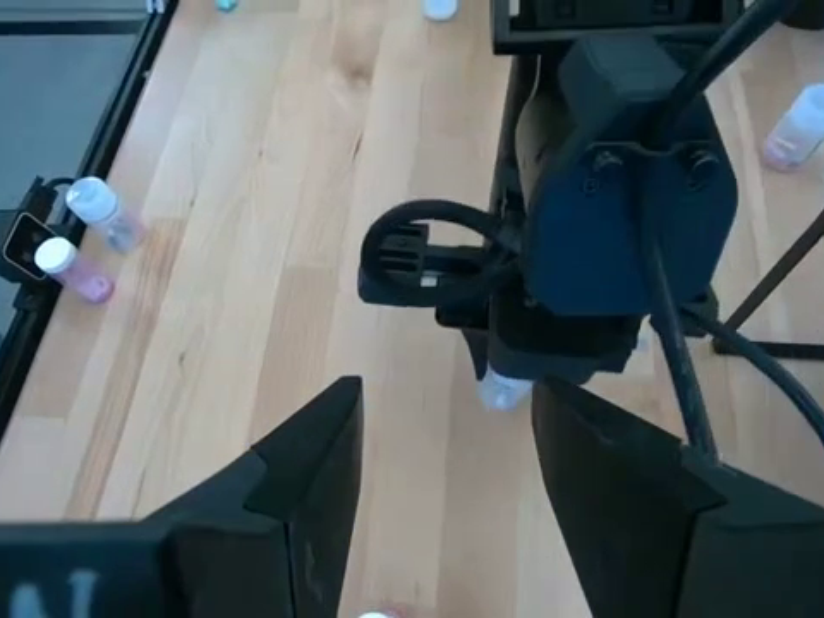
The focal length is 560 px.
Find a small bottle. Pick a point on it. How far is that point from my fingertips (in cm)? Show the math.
Where the fingertips would meet: pixel (459, 399), depth ~ 10.9 cm
Small bottle: pixel (57, 258), depth ~ 39.9 cm
Forward = object depth - fingertip depth = 39.9 - 10.9 = 29.0 cm
Right of the fingertips ~ -26.2 cm
Down from the fingertips ~ -5.2 cm
Straight-line distance = sqrt(forward**2 + right**2 + down**2) = sqrt(29.0**2 + (-26.2)**2 + (-5.2)**2) = 39.4 cm
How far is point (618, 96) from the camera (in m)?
0.142
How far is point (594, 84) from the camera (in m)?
0.151
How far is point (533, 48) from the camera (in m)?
0.185
